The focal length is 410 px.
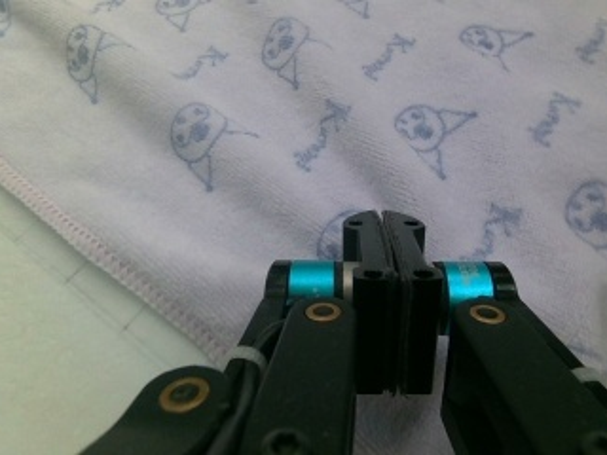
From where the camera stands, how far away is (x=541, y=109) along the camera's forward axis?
14.8 centimetres

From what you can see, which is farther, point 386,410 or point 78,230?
point 78,230

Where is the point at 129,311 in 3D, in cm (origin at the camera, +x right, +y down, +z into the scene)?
(-4.6, 2.3, 11.4)

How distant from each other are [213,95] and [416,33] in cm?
9.1

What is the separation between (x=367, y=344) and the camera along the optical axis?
3.17 inches

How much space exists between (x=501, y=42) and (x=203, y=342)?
167 mm

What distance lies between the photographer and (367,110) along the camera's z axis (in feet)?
0.463

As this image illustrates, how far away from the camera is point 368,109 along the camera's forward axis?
143mm

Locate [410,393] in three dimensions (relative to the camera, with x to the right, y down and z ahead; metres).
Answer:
(0.021, 0.033, 0.080)

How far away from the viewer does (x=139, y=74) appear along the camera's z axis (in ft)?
0.476

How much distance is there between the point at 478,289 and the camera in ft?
0.263

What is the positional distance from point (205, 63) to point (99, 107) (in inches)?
1.64

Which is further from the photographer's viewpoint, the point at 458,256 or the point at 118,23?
the point at 118,23

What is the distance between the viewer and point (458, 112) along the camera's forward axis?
0.147m

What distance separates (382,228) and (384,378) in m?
0.035

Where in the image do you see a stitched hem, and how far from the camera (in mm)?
(59,222), 130 mm

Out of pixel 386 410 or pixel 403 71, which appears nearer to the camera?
pixel 386 410

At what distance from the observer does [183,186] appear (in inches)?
4.75
